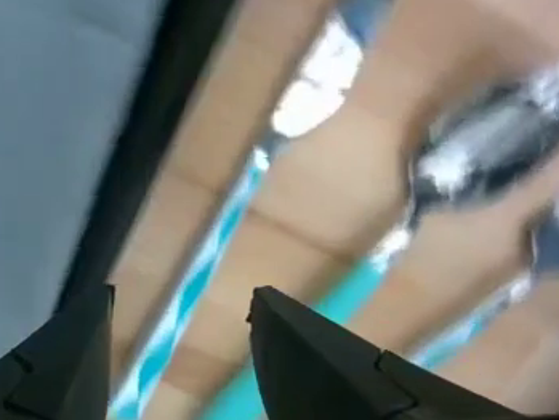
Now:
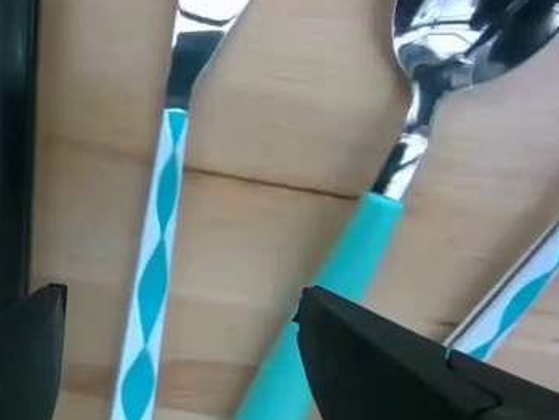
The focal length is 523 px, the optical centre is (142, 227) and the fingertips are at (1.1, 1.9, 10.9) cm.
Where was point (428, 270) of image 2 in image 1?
[382, 324]
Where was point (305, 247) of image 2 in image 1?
[305, 287]
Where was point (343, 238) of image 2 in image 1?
[338, 288]
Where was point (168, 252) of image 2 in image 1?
[214, 266]
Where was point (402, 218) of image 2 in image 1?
[381, 286]
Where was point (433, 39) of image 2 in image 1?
[436, 171]
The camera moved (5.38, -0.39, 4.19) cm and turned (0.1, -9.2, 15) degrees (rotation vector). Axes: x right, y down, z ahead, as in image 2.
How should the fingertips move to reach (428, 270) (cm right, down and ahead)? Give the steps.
Same point in image 1: (382, 324)
Lens distortion: small
With the camera's turn undone = (382, 324) rotated by (-0.1, 9.2, -15) degrees = (512, 251)
Shift in x = 512 - 428 = 84 px
Pixels from centre = 512 - 142 = 370 px
Depth = (focal length × move right - pixels from centre × move ahead) / shift = (523 × 5.38 - 370 × 4.19) / 84 = (2813.74 - 1550.3) / 84 = 1263.44 / 84 = 15.0 cm
Right of the camera = (x - centre x) × depth / focal length = (428 - 142) × 15.0 / 523 = 8.2 cm
Down from the camera = (y - centre y) × depth / focal length = (270 - 227) × 15.0 / 523 = 1.2 cm
From the fingertips = (right, down, depth) - fingertips = (8.2, 1.2, 15.0) - (1.1, 1.9, 10.9) = (7.1, -0.7, 4.1) cm
If I closed now, would that point be between the fingertips? no
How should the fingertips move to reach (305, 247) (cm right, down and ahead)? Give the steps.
Same point in image 1: (305, 287)
Lens distortion: small
With the camera's turn undone = (305, 287) rotated by (-0.1, 9.2, -15) degrees = (413, 233)
Shift in x = 413 - 305 = 108 px
Pixels from centre = 413 - 142 = 271 px
Depth = (focal length × move right - pixels from centre × move ahead) / shift = (523 × 5.38 - 271 × 4.19) / 108 = (2813.74 - 1135.49) / 108 = 1678.25 / 108 = 15.5 cm
Right of the camera = (x - centre x) × depth / focal length = (305 - 142) × 15.5 / 523 = 4.8 cm
Down from the camera = (y - centre y) × depth / focal length = (247 - 227) × 15.5 / 523 = 0.6 cm
From the fingertips = (right, down, depth) - fingertips = (4.8, 0.6, 15.5) - (1.1, 1.9, 10.9) = (3.7, -1.3, 4.6) cm
If I closed now, would that point be between the fingertips? no
